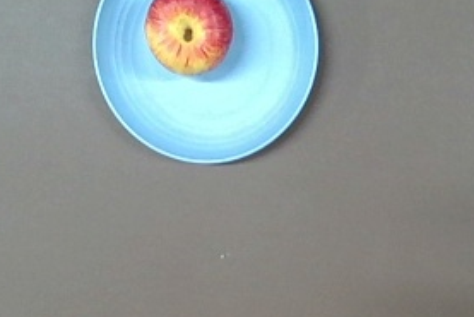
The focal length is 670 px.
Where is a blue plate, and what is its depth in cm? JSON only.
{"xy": [219, 115], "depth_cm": 60.2}
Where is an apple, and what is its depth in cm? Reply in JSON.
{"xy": [189, 24], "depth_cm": 53.7}
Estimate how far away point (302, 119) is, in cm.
60.6
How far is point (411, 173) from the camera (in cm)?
60.9
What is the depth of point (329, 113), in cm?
60.4
